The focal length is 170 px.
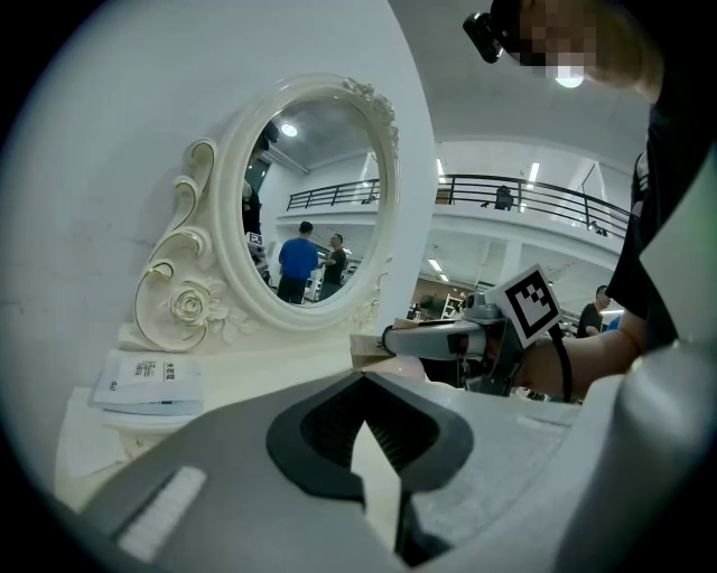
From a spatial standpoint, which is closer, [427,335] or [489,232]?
[427,335]

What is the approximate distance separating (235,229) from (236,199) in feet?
0.152

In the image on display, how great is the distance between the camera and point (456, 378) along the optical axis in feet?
0.635

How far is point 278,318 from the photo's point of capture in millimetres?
316

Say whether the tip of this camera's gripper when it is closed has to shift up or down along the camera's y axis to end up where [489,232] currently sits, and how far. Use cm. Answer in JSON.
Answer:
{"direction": "up", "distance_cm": 100.1}

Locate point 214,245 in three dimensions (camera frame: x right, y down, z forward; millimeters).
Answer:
(-212, -63, 198)

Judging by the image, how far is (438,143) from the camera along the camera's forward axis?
10.943ft

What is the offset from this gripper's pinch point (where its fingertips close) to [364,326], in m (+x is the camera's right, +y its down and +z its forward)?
(0.009, 0.084, 0.497)

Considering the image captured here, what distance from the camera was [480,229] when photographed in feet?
8.005

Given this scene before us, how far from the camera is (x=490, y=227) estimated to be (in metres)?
2.343

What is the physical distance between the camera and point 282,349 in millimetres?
346

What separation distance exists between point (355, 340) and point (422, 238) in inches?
40.64

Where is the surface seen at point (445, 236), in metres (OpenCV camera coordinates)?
(1.704, -1.045, 3.100)

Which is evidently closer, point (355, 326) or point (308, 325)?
point (308, 325)

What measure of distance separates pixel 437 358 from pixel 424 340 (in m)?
0.024

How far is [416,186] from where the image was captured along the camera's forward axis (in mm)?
740

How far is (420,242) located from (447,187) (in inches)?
119.76

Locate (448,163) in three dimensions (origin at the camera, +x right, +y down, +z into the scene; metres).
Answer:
(2.226, -3.150, 3.399)

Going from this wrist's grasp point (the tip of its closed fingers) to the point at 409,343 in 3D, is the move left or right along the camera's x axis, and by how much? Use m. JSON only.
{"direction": "right", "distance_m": 0.043}

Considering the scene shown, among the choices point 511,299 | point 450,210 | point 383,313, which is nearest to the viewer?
point 511,299

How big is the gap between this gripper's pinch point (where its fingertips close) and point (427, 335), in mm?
79

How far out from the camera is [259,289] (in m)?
0.271

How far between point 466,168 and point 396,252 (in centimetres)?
447.0

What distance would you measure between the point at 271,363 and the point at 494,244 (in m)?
3.620

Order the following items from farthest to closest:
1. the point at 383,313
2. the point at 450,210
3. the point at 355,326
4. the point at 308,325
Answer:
the point at 450,210
the point at 383,313
the point at 355,326
the point at 308,325

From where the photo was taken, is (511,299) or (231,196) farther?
(231,196)

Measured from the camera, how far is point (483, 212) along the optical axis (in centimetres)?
238.3
